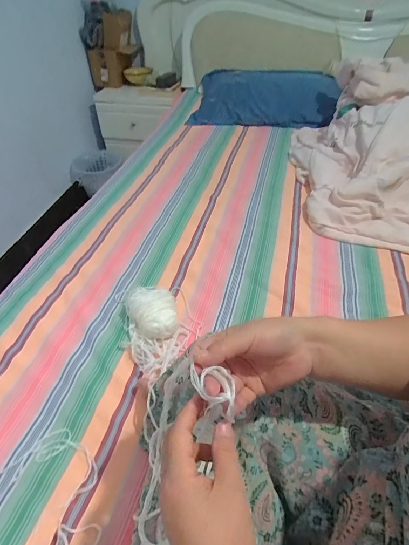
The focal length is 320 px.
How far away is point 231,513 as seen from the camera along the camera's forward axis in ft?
0.733

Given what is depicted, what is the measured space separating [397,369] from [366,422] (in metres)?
0.122

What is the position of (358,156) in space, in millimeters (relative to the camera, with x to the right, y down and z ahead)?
(473, -358, 983)

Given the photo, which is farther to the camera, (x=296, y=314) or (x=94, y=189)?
(x=94, y=189)

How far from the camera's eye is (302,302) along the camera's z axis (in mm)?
703

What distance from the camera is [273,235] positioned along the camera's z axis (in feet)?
2.903

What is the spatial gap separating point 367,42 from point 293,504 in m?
2.053

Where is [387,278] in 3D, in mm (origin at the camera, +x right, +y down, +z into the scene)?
(425, 13, 741)

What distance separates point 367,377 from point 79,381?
46.4 cm

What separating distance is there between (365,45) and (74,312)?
1924mm

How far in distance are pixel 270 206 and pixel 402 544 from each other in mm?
860

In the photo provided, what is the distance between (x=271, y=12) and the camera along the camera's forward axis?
1.721m

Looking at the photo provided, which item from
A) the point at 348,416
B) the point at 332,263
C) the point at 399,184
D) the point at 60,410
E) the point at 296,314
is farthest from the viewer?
the point at 399,184

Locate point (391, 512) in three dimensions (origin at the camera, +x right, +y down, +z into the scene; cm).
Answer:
(16.1, 20.6, 27.4)

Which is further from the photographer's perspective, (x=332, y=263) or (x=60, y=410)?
(x=332, y=263)

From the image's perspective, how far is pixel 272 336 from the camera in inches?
12.05

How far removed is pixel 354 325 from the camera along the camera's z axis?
0.345 metres

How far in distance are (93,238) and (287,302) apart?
20.37 inches

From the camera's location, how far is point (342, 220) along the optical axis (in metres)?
0.858

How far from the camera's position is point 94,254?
2.687 feet

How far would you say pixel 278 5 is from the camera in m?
1.600

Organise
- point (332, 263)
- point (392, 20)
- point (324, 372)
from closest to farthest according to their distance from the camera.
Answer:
point (324, 372)
point (332, 263)
point (392, 20)

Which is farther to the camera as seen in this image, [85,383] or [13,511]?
[85,383]
